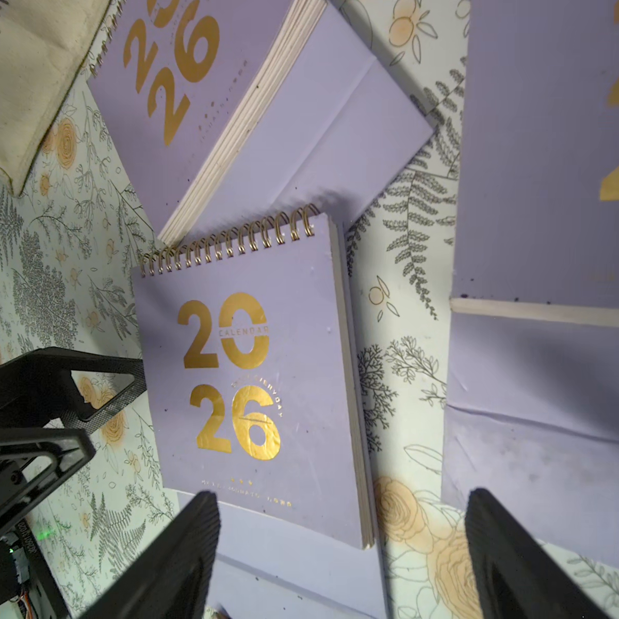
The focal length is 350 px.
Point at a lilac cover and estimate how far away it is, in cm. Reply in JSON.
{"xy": [287, 274], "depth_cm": 15.8}
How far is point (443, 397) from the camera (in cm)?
14.2
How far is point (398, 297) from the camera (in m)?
0.148
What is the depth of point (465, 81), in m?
0.125
